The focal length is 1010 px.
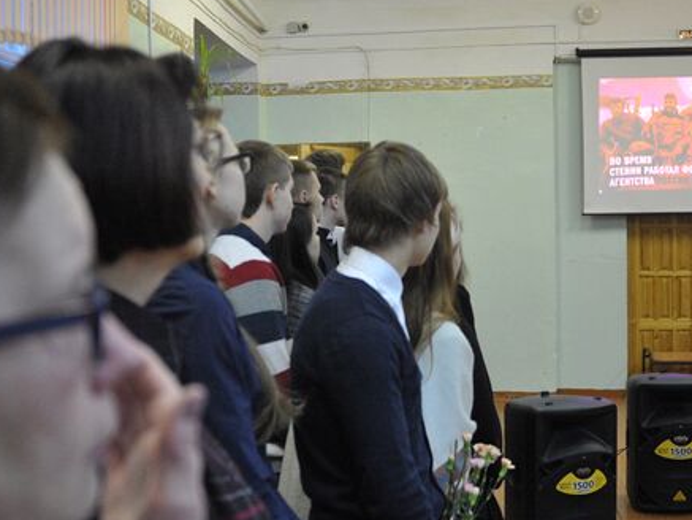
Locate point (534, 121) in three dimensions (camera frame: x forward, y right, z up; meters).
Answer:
(9.34, 1.73, 1.27)

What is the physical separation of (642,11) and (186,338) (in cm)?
866

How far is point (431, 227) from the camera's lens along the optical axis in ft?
8.00

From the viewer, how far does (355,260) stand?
2.26 m

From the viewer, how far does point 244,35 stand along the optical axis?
8745 millimetres

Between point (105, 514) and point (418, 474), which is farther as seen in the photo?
point (418, 474)

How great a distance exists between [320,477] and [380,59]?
761 centimetres

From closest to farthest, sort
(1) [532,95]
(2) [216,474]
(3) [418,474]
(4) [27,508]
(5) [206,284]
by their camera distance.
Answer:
1. (4) [27,508]
2. (2) [216,474]
3. (5) [206,284]
4. (3) [418,474]
5. (1) [532,95]

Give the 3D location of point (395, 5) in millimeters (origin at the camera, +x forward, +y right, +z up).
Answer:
(9422, 453, 2348)

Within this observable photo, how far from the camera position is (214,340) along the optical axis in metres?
1.52

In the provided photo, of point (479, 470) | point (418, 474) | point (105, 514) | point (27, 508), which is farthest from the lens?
point (479, 470)

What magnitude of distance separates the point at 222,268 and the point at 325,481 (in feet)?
3.01

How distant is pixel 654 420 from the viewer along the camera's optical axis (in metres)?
5.48

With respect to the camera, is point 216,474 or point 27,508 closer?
point 27,508

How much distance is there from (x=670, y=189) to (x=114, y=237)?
8711 mm

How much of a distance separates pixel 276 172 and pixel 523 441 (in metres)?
2.04

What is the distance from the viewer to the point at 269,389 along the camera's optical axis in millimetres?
1883

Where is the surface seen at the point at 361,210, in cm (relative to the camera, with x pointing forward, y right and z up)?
(239, 4, 12)

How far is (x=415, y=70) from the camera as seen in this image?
9.41m

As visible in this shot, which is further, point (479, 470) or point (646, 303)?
point (646, 303)

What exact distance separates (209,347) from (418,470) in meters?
0.85

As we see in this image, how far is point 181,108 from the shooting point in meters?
1.19

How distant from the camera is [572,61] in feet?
30.8
